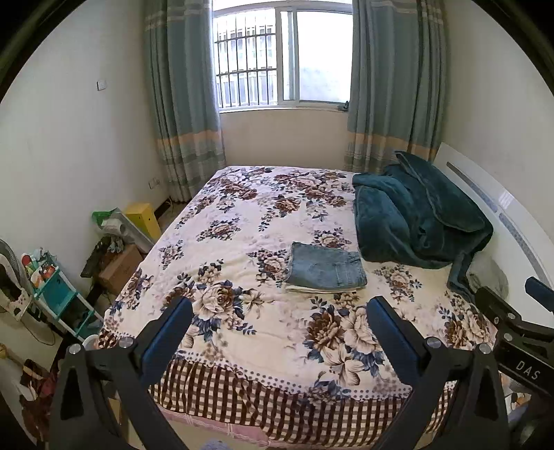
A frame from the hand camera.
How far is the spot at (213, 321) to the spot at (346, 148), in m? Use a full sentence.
From the spot at (213, 321) to the spot at (346, 148) it is 1.79m.
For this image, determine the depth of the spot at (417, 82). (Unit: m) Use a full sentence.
The spot at (417, 82) has a depth from the camera of 1.16m.
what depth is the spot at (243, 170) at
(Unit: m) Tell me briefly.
The depth of the spot at (243, 170) is 1.81m.
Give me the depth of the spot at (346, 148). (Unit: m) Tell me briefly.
The spot at (346, 148) appears at a camera distance of 1.80m.
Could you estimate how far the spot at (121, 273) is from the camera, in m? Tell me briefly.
The depth of the spot at (121, 273) is 1.36m.
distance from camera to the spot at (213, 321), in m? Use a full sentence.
In this image, the depth of the spot at (213, 321) is roughly 0.74m.
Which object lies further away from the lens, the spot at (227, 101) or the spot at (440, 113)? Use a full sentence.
As for the spot at (227, 101) and the spot at (440, 113), the farther away is the spot at (227, 101).
